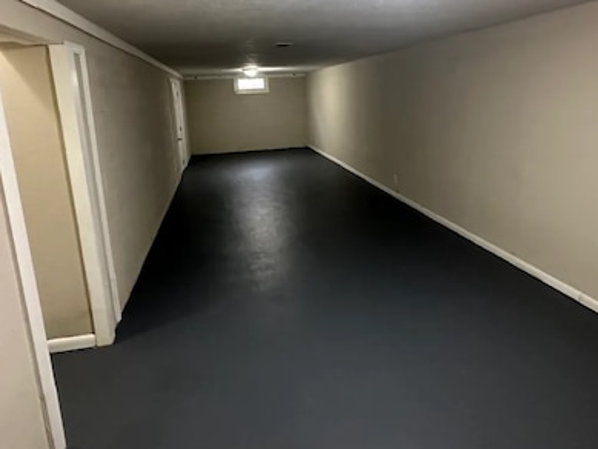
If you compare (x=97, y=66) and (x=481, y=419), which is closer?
(x=481, y=419)

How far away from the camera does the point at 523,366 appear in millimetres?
2434

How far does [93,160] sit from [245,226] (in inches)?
98.3

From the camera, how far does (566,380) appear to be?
2304mm

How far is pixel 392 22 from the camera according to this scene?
10.1 ft

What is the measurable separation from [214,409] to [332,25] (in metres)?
2.66

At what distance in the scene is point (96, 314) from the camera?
9.20 ft

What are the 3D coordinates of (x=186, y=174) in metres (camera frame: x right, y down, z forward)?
(-2.16, -1.01, 8.31)

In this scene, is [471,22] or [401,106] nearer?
[471,22]

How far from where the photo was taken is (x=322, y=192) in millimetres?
6377

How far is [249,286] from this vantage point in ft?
11.7

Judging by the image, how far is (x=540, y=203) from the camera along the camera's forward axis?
3301mm

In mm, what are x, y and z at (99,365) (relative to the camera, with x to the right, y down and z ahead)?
(-1168, 802, 2679)

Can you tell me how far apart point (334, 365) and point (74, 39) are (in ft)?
8.05

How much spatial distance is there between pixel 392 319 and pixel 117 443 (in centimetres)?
174

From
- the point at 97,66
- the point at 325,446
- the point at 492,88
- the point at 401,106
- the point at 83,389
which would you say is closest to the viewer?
the point at 325,446

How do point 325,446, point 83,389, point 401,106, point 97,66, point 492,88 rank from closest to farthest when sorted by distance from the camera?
point 325,446 → point 83,389 → point 97,66 → point 492,88 → point 401,106

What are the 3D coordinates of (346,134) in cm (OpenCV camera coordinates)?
(89, -170, 787)

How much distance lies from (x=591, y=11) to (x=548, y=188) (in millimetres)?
1246

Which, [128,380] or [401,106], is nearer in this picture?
[128,380]

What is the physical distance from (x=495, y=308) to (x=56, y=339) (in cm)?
288

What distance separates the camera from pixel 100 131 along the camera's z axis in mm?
2867

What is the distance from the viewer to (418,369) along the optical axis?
2.48 m
